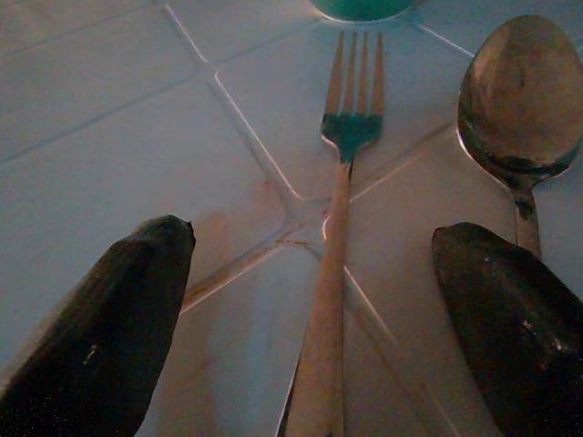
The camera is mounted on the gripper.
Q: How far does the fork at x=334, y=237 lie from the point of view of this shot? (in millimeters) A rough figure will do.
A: approximately 108 mm
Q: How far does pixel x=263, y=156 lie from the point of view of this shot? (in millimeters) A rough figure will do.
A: approximately 133 mm
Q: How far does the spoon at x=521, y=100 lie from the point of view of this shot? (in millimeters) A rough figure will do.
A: approximately 111 mm
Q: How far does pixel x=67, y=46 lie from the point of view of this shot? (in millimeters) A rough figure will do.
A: approximately 206 mm
